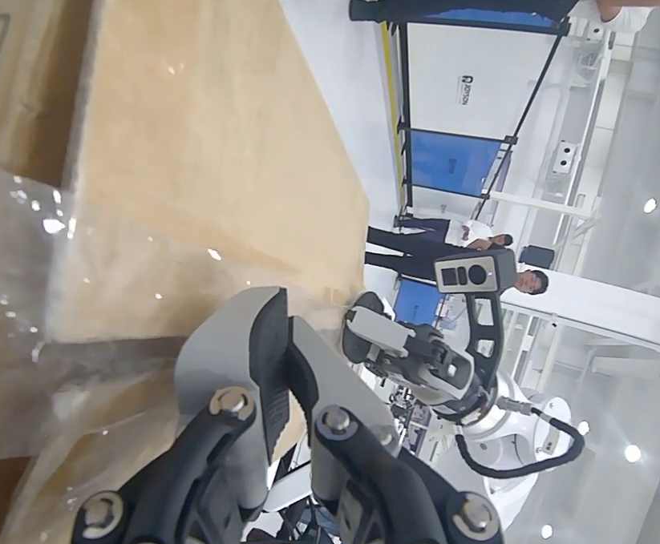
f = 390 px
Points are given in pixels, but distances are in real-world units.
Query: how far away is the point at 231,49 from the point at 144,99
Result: Just about 1.6 inches.
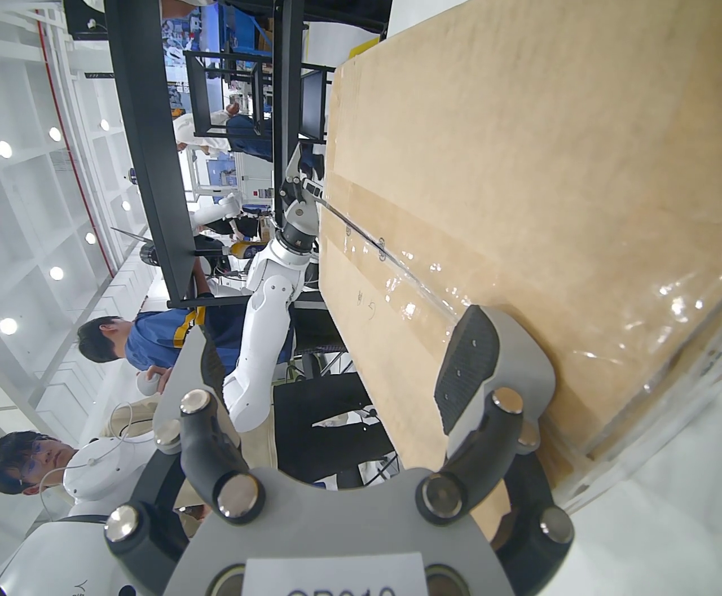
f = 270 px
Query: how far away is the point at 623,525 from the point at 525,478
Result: Just about 9.0 inches.
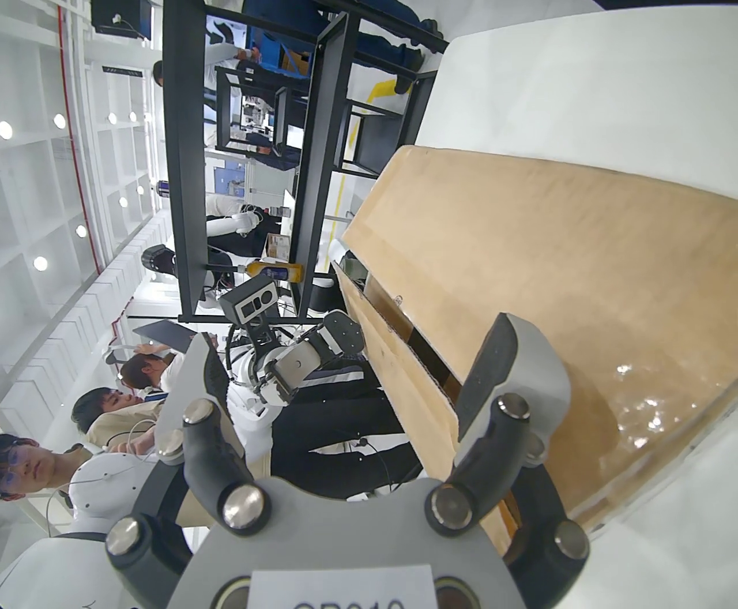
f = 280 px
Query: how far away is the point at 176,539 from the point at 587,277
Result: Just about 6.4 inches.
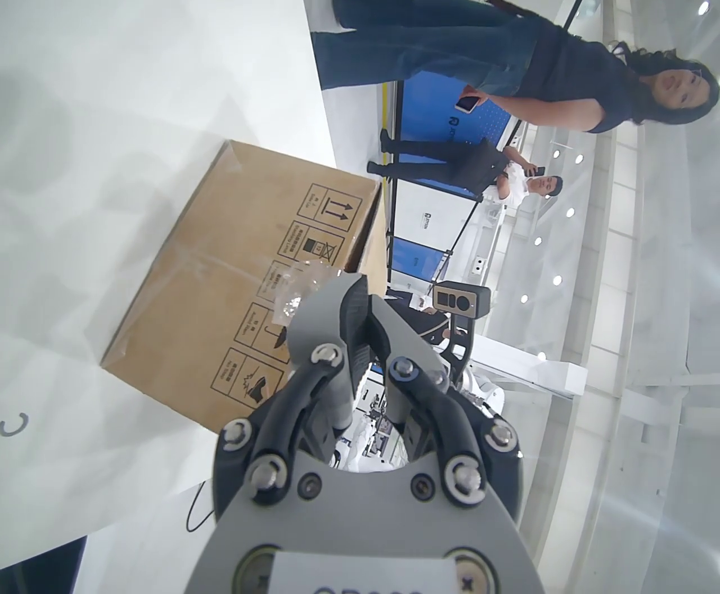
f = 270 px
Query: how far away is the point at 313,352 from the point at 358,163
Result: Just about 96.0 inches.
